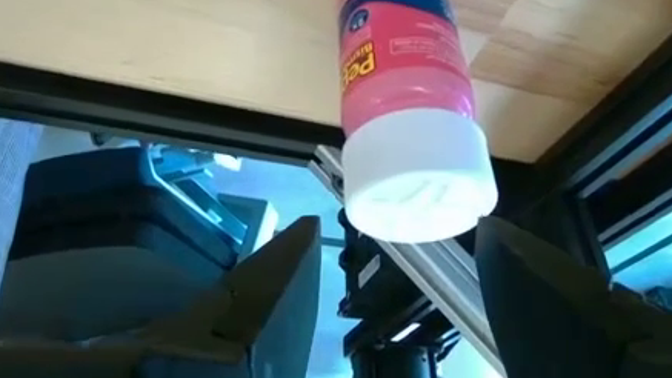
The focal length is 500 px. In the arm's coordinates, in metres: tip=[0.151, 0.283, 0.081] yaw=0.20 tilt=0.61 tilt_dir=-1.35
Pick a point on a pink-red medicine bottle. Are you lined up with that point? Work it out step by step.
Pink-red medicine bottle: pixel (399, 49)
Where the gripper would land if lowered vertically: (395, 128)
Error right in the picture ≈ 0.002 m
Error up in the picture ≈ 0.001 m
Picture right, in the arm's axes = (cos(yaw), sin(yaw)) = (cos(0.20), sin(0.20)) = (0.980, 0.199)
Picture up, in the arm's axes = (-sin(yaw), cos(yaw)) = (-0.199, 0.980)
Move = error right * picture right + error up * picture up = 0.002 * (0.980, 0.199) + 0.001 * (-0.199, 0.980) = (0.002, 0.001) m
Goal = tip + move = (0.151, 0.283) + (0.002, 0.001) = (0.153, 0.284) m
Length of the move = sqrt(0.002^2 + 0.001^2) = 0.002 m
Lined up (within 0.02 m)? 0.002 < 0.02, so yes
